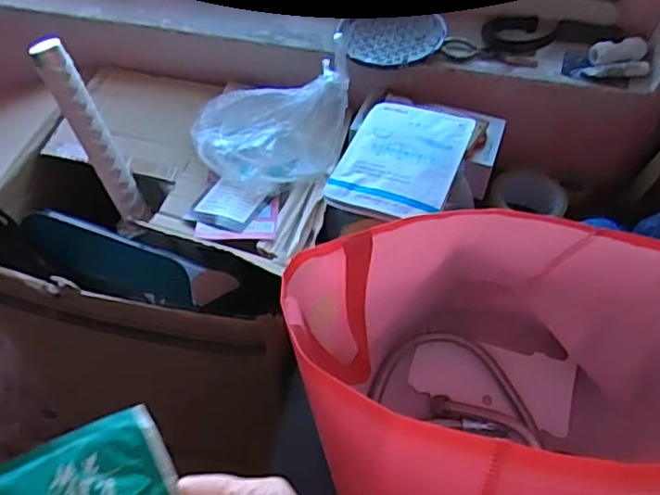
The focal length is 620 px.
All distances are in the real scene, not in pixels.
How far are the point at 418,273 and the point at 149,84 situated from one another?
0.534 metres

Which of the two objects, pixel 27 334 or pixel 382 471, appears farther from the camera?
pixel 27 334

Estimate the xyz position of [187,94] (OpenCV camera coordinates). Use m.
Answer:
(-0.211, -0.227, 0.915)

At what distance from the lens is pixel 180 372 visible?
82.2 centimetres

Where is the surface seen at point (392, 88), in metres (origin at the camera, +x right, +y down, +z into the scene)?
(0.084, -0.213, 0.827)

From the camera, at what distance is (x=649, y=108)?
2.661 ft

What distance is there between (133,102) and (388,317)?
512mm

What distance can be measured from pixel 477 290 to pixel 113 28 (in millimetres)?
600

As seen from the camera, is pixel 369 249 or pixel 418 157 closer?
pixel 369 249

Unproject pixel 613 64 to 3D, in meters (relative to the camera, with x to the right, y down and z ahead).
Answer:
(0.371, -0.240, 0.811)

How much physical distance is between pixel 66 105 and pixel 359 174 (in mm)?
342

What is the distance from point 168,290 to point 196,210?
101 millimetres

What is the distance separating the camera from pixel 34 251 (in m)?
0.725

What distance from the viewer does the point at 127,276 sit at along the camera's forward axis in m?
0.736

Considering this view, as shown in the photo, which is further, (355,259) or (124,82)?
(124,82)

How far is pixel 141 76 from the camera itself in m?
0.896

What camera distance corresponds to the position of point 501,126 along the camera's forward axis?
31.64 inches

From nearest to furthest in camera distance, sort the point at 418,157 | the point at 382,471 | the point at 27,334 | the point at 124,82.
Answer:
1. the point at 382,471
2. the point at 418,157
3. the point at 27,334
4. the point at 124,82

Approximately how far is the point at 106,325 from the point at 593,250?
504mm

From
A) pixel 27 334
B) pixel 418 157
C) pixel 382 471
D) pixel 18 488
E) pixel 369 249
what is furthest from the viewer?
pixel 27 334

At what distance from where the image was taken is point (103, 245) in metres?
0.736

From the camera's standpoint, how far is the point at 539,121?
837mm

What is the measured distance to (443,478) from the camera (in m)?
0.410
